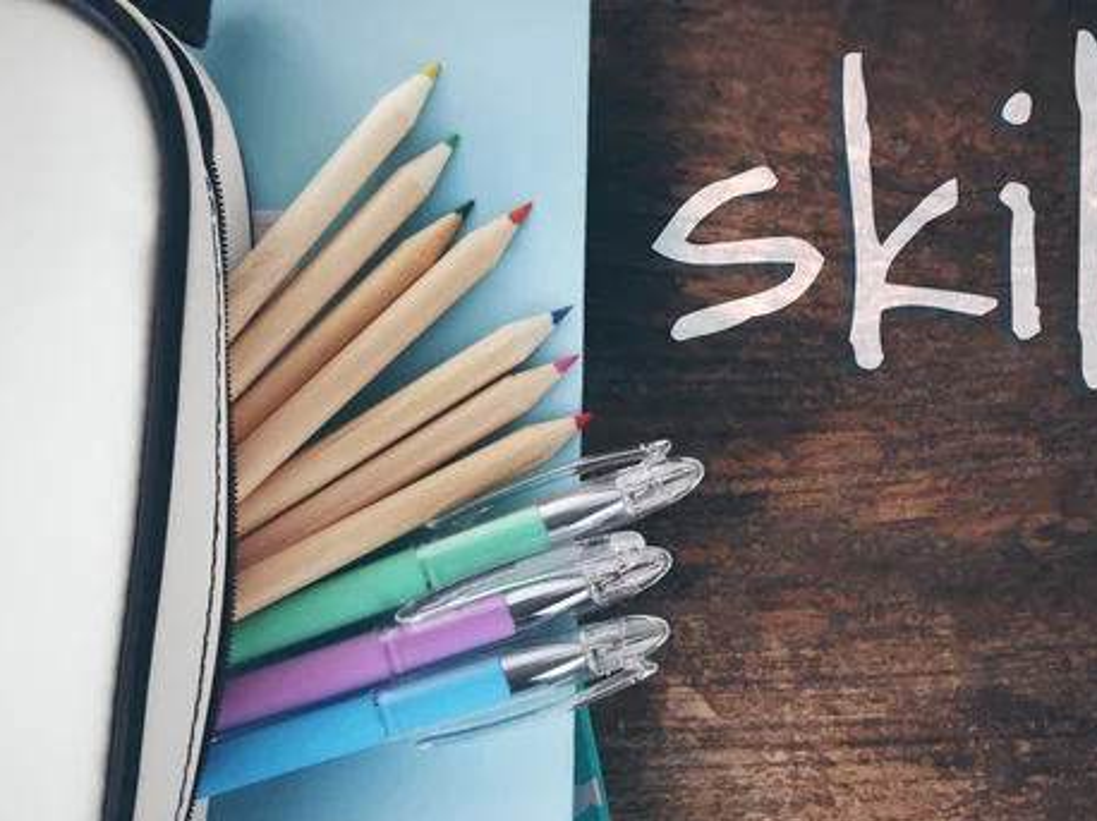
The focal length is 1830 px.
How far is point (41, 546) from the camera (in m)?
0.32
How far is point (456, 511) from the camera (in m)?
0.38
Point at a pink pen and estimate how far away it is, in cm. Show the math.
Location: (446, 628)
Edge pixels: (216, 724), (662, 551)
Span in pixels = √((662 - 216)² + (724 - 551)²) = 478 px
Physical span ≈ 9.7 cm
Distance = focal length × physical span / span in pixels = 1830 × 9.7 / 478 = 37.1 cm
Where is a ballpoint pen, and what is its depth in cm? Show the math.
Location: (444, 702)
Edge pixels: (204, 774), (664, 640)
Span in pixels = √((664 - 204)² + (774 - 640)²) = 479 px
Physical span ≈ 9.7 cm
Distance = focal length × physical span / span in pixels = 1830 × 9.7 / 479 = 37.1 cm
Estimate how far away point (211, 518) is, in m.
0.33
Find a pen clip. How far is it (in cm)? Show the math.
Location: (520, 573)
Edge pixels: (396, 616), (640, 534)
Span in pixels = √((640 - 396)² + (616 - 534)²) = 257 px
Physical span ≈ 5.3 cm
Distance = focal length × physical span / span in pixels = 1830 × 5.3 / 257 = 37.7 cm
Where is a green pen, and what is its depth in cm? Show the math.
Location: (475, 542)
Edge pixels: (231, 647), (695, 460)
Span in pixels = √((695 - 231)² + (647 - 460)²) = 500 px
Physical span ≈ 10.3 cm
Distance = focal length × physical span / span in pixels = 1830 × 10.3 / 500 = 37.7 cm
